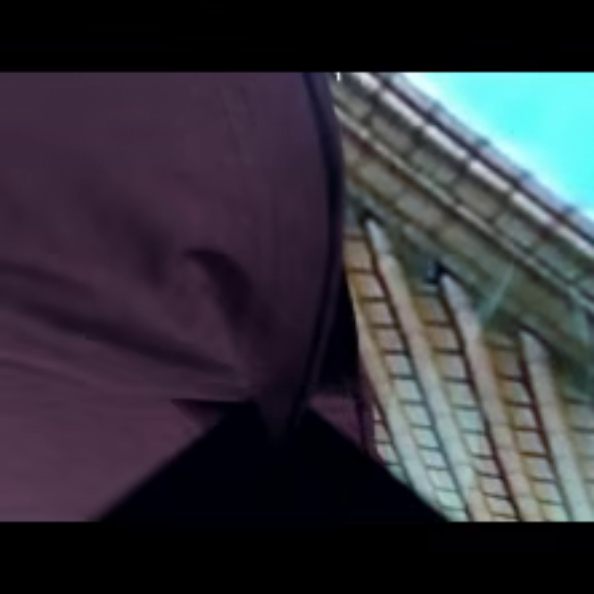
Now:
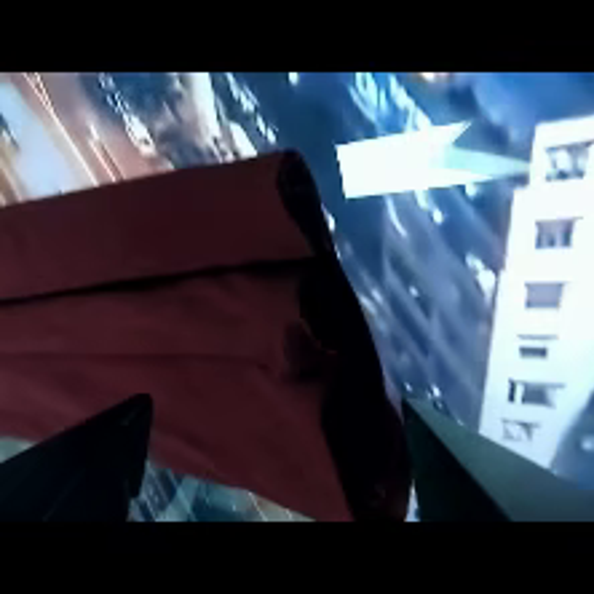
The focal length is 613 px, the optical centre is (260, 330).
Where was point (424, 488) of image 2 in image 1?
on the gripper
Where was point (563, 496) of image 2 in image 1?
on the gripper
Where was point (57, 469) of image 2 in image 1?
on the gripper
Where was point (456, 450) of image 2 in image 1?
on the gripper
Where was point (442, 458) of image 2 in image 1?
on the gripper
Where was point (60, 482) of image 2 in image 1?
on the gripper
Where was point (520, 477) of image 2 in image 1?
on the gripper
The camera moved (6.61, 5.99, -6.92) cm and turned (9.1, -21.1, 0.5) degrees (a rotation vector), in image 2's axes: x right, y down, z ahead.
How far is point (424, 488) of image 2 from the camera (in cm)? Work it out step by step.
In image 1: it moves with the camera, so can't triangulate
Estimated depth ≈ 17.8 cm
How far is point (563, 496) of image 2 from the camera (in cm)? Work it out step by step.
In image 1: it moves with the camera, so can't triangulate
Estimated depth ≈ 13.1 cm
